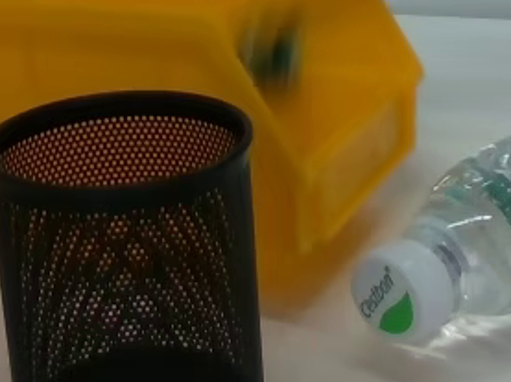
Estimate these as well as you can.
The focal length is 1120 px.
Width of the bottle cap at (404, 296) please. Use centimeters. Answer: approximately 3.3 cm
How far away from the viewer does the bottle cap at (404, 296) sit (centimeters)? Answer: approximately 37.0 cm
